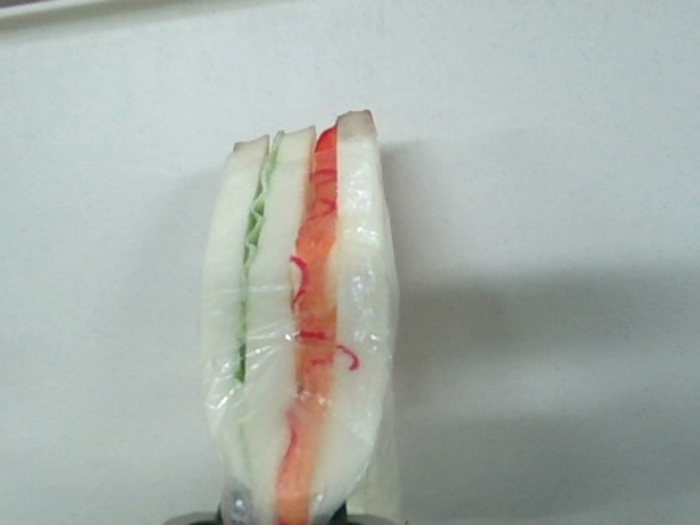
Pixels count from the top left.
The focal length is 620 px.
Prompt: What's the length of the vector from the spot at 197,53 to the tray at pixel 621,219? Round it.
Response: Approx. 0.17 meters

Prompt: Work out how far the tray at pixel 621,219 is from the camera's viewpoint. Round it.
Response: Approx. 0.23 meters

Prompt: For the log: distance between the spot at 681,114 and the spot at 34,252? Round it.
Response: Approx. 0.25 meters

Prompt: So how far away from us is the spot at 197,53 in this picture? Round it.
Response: Approx. 0.23 meters

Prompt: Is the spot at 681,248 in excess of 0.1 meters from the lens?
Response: Yep

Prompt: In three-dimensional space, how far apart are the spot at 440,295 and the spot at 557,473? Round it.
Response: Approx. 0.09 meters

